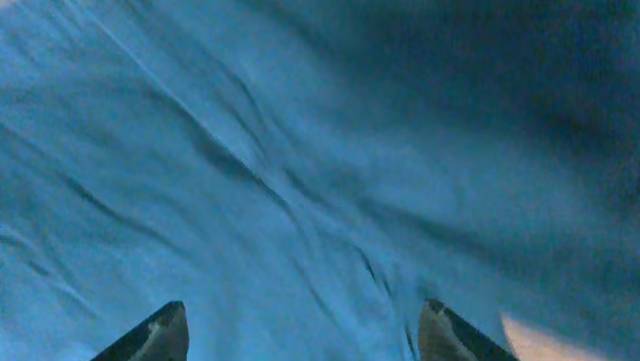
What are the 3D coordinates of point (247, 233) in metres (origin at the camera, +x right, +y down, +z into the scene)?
(-0.048, 0.035, 0.252)

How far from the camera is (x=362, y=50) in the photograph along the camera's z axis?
248 millimetres

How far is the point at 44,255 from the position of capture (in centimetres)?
25.2

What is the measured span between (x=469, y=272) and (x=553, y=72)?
0.137 metres

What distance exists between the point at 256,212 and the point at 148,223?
7.4 cm

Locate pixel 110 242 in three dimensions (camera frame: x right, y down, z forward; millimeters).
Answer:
(-142, 42, 252)

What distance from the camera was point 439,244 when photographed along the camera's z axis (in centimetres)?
25.4

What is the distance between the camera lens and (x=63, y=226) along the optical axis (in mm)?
251

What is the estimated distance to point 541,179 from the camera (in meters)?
0.252

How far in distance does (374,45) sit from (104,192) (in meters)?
0.202

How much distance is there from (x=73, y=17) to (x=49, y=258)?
163 mm

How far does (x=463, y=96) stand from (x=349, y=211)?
10.3 centimetres

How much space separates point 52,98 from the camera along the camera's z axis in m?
0.247

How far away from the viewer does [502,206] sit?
9.95 inches

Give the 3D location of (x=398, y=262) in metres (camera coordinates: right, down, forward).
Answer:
(0.051, 0.054, 0.254)

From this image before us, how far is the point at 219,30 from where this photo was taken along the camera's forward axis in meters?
0.246

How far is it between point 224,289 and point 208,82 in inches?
5.42

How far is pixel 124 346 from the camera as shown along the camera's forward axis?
2.61 inches
